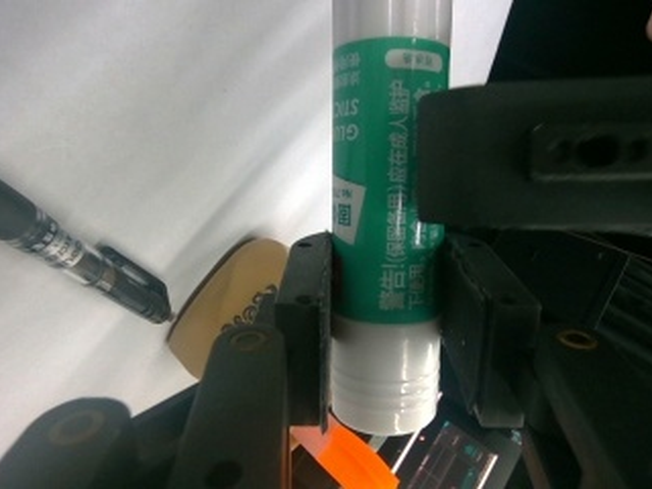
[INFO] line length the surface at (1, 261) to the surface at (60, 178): 2.8 cm
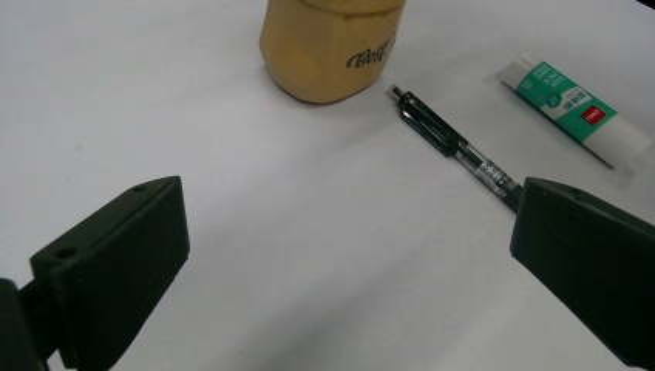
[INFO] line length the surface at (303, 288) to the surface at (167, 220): 8.0 cm
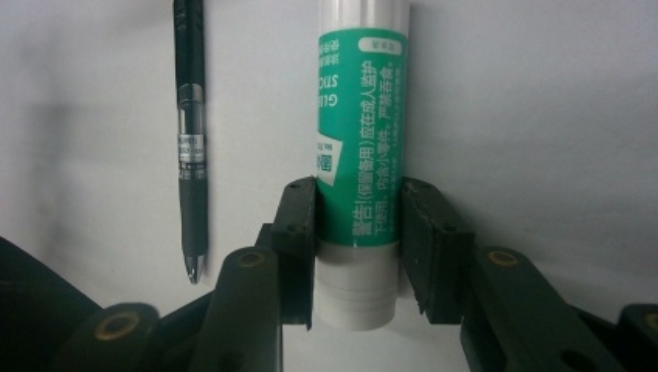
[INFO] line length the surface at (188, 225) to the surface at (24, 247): 33.0 cm
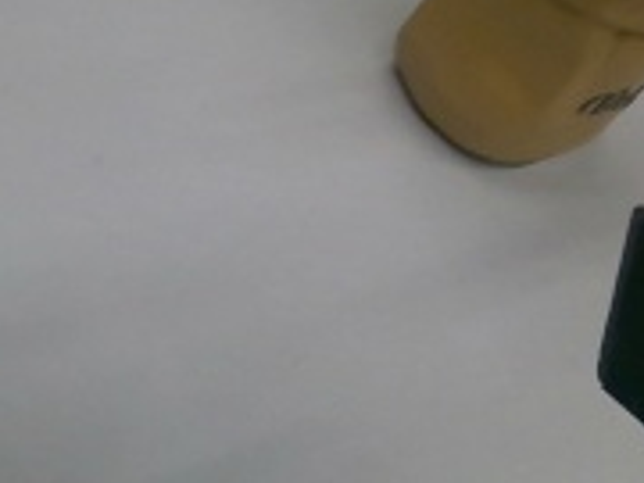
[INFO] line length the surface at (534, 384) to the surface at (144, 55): 15.2 cm
